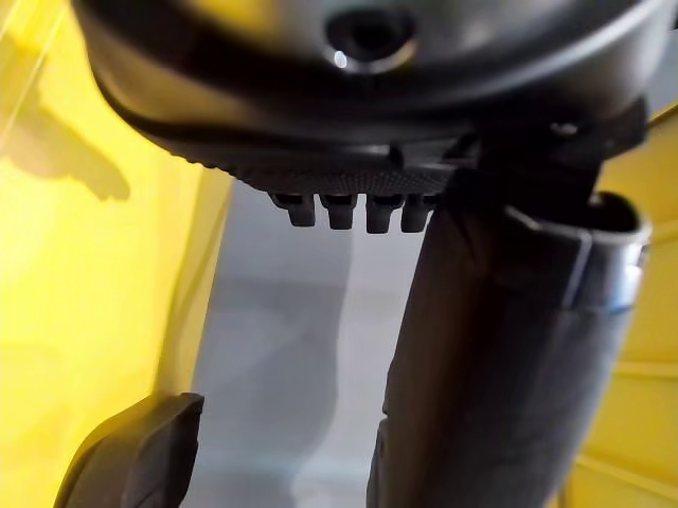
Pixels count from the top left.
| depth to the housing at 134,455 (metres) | 0.255 |
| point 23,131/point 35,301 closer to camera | point 23,131 |
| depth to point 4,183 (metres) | 0.134 |
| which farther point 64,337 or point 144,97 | point 64,337 |
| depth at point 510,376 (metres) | 0.049 |
